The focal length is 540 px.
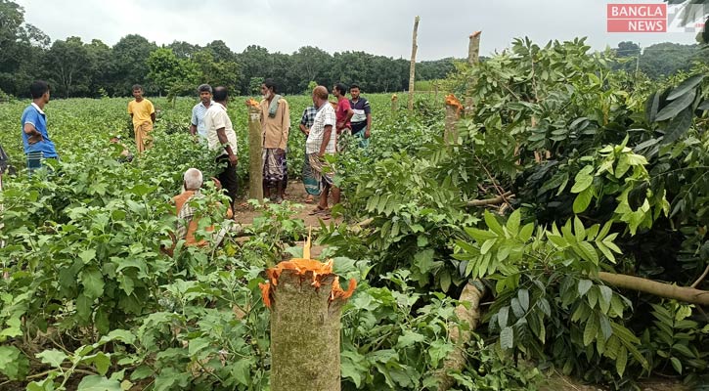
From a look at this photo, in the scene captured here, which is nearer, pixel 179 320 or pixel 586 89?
pixel 179 320

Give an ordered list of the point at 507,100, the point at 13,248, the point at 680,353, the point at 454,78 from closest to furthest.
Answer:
the point at 13,248 → the point at 680,353 → the point at 507,100 → the point at 454,78

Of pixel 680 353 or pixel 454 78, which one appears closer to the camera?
pixel 680 353

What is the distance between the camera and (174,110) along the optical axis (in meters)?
20.4

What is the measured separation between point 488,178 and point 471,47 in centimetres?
256

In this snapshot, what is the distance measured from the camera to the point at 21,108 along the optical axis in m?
22.6

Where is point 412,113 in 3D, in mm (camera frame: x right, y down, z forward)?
(1300, -1839, 12156)

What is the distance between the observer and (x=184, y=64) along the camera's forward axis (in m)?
31.3

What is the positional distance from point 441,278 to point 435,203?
515mm

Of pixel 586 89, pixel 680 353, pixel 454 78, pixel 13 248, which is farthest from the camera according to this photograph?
pixel 454 78

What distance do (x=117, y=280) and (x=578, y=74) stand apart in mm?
3882

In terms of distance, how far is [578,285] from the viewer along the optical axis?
2.45m

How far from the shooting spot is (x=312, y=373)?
3.92 ft

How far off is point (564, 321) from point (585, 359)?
251mm

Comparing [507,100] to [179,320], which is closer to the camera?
[179,320]

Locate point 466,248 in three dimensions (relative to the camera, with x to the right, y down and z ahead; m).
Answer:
(0.50, 0.24, 2.39)

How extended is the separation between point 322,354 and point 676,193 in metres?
2.32

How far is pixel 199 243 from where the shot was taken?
321 cm

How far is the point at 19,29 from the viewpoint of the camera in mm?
62562

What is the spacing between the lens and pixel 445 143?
401 cm

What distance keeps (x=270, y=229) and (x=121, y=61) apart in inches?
2538

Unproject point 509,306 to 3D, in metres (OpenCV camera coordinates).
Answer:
(0.77, 0.55, 2.67)

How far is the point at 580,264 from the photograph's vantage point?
8.15 feet
